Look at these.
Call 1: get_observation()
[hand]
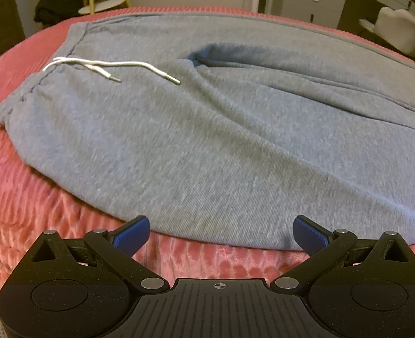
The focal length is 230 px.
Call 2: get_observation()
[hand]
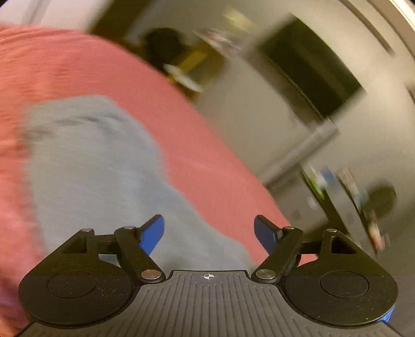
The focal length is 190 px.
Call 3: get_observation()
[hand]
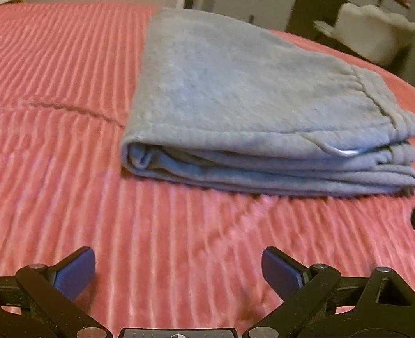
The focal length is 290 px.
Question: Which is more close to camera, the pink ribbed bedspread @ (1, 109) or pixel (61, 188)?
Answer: Pixel (61, 188).

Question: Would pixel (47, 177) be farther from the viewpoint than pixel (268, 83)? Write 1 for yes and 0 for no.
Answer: 0

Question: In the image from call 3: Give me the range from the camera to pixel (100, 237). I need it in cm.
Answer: 17.5 cm.

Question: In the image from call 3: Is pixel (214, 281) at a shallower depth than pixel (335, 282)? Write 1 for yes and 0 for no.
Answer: 0

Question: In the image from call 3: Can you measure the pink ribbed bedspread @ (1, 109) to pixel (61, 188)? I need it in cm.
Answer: 13.4 cm.

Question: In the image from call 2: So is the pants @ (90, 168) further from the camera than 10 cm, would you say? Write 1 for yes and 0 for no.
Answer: 1

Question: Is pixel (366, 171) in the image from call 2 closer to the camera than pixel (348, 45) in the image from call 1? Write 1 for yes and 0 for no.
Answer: 0

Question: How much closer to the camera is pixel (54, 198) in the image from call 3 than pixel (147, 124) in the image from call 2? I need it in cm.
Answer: 17.8 cm.

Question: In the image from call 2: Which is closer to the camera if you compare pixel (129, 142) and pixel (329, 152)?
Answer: Pixel (129, 142).

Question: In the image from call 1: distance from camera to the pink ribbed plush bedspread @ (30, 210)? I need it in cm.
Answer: 16.8 cm.

